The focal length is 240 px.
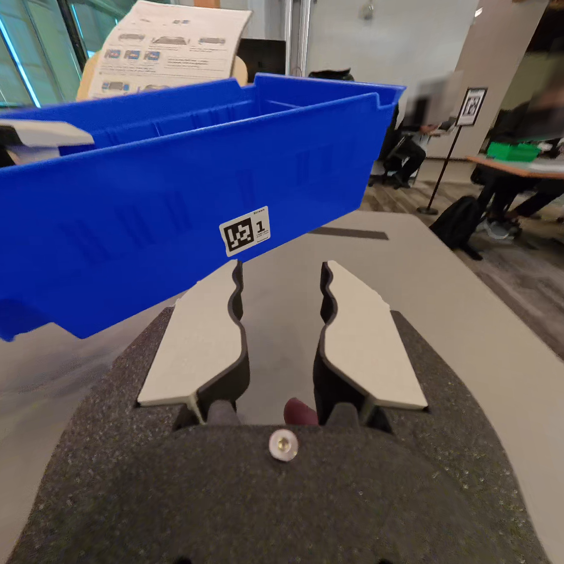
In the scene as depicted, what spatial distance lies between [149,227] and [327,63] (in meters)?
4.723

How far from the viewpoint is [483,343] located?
295mm

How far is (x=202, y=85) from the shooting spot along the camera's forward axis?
10.53 inches

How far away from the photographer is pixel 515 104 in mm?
4812

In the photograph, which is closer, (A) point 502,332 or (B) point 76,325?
(B) point 76,325

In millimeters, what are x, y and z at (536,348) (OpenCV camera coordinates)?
(313, 82, 292)

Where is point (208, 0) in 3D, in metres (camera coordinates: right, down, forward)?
(-0.610, -2.334, 1.962)

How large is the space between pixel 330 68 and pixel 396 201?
2.252 m

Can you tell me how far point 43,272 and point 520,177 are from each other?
264.0cm

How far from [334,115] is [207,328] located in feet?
0.520

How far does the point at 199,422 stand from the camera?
0.065m

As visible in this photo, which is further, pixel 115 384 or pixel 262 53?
pixel 262 53

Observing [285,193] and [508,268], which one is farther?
[508,268]

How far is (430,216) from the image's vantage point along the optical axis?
281.9 centimetres

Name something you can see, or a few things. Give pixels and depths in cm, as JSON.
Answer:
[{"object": "white coded sticker", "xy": [246, 230], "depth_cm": 17.7}, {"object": "backpack", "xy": [458, 223], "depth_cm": 205.6}]

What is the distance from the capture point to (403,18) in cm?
319.6

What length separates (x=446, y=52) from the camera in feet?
10.936

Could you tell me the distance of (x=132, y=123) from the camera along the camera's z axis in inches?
9.93
